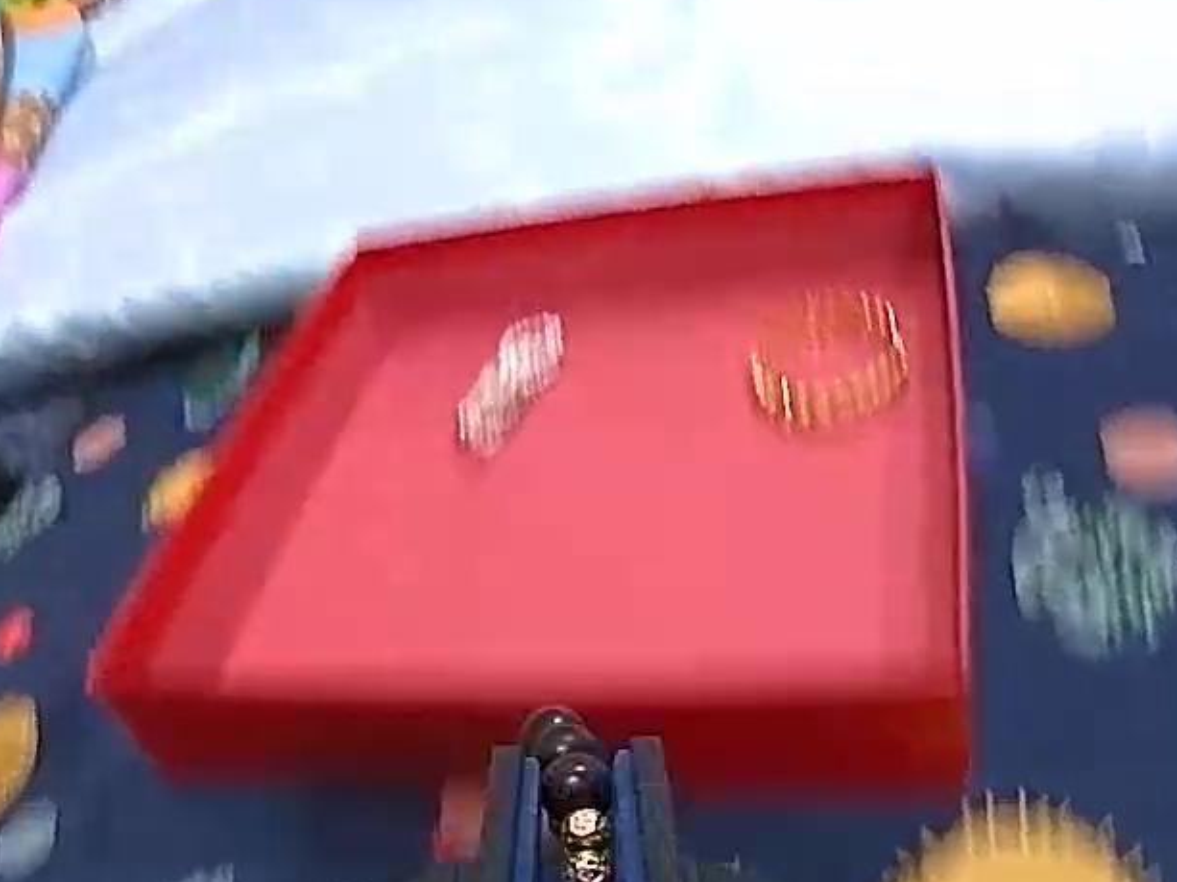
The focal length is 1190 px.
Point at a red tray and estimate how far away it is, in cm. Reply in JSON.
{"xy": [363, 594], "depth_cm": 39.3}
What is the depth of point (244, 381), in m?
0.53
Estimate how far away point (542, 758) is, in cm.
12.8
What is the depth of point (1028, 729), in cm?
28.4
